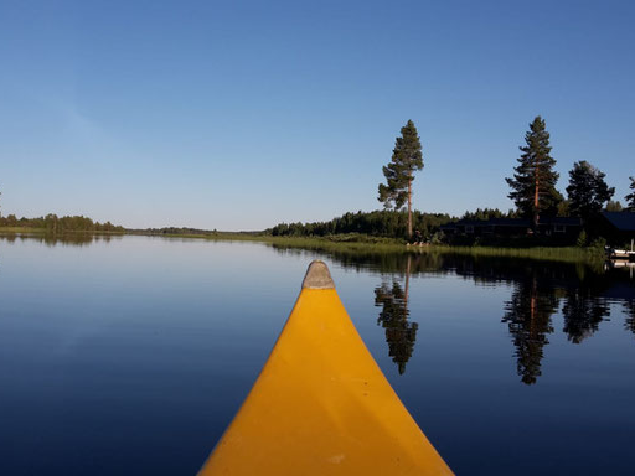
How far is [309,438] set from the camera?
3.58 meters

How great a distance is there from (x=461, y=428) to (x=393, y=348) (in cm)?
400

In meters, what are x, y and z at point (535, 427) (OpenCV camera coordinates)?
(2.53, 2.21, 6.08)

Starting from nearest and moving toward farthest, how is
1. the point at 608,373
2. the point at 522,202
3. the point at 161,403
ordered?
the point at 161,403 < the point at 608,373 < the point at 522,202

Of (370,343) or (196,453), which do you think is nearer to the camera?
(196,453)

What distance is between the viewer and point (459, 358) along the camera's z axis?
9372mm

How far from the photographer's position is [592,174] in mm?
72708

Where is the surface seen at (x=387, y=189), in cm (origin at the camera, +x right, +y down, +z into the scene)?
(977, -687, 7190)

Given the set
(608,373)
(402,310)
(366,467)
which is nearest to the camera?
(366,467)

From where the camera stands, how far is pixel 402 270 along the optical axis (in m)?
30.2

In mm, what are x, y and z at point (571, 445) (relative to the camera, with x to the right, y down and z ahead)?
(2708, 2227, 5596)

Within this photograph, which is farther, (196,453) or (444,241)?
(444,241)

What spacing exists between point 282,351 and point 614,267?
44369mm

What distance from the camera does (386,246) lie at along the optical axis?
76115 millimetres

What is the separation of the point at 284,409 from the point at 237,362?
16.0 ft

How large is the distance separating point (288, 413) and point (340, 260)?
1394 inches

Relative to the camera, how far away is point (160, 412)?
597 cm

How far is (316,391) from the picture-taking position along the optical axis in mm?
3946

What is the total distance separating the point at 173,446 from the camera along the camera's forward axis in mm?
5042

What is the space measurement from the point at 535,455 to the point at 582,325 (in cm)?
929

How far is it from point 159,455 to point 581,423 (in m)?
4.94

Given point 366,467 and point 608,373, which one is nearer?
point 366,467

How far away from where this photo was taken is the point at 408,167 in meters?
72.8
